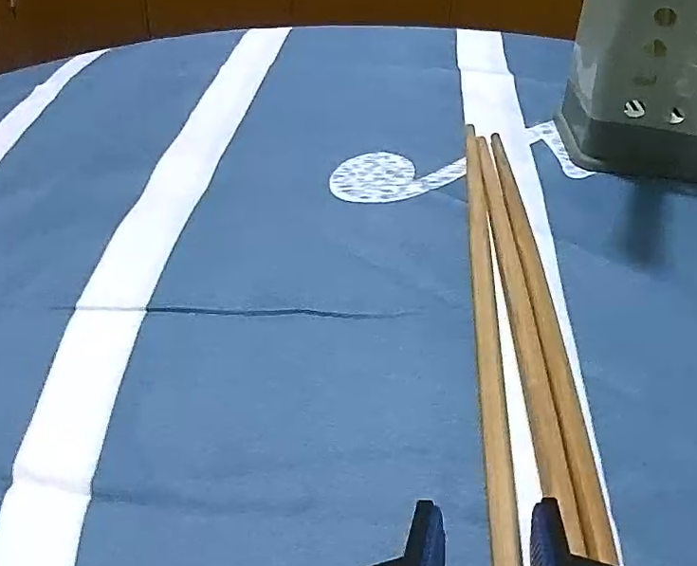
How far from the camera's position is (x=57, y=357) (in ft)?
0.560

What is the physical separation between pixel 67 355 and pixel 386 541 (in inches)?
4.56

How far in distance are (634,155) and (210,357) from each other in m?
0.190

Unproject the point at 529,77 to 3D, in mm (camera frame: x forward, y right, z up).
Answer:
(303, 95, 118)

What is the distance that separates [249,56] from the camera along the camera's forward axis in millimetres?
328

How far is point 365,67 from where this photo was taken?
309 millimetres

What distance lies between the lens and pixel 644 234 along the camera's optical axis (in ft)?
0.660

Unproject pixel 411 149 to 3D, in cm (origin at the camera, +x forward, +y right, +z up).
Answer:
(24.6, 2.5, 5.7)

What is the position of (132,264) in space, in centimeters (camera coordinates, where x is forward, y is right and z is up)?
(19.9, -7.8, 0.9)

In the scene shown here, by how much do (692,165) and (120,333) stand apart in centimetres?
23.9

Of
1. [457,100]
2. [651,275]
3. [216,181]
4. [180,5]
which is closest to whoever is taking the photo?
[651,275]

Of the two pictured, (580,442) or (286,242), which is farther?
(286,242)

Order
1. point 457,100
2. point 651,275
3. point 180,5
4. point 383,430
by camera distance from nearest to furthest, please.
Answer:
point 383,430
point 651,275
point 457,100
point 180,5

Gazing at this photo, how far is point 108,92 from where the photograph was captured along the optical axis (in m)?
0.308

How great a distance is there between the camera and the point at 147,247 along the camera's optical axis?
0.205 meters

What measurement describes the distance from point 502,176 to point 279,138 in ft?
0.323

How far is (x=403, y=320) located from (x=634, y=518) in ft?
0.283

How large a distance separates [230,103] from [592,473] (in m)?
0.240

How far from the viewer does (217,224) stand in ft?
0.695

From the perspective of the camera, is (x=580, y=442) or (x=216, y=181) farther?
(x=216, y=181)

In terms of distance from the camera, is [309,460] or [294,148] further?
[294,148]

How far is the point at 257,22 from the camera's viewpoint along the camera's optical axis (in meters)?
1.357

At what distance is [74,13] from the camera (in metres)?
1.327
